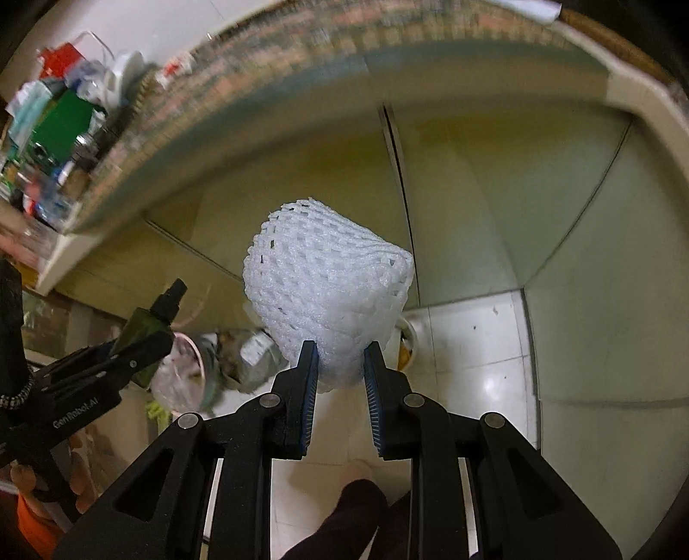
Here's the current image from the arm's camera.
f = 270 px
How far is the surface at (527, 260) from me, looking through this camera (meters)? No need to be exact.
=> ~0.47 meters
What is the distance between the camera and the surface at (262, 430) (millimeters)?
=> ~62 millimeters
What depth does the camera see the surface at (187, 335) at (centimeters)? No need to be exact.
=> ~92 centimeters
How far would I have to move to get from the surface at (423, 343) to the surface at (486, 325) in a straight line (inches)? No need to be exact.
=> ~8 inches
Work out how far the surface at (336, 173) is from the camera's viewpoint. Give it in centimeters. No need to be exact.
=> ~24 centimeters
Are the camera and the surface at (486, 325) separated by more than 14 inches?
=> yep
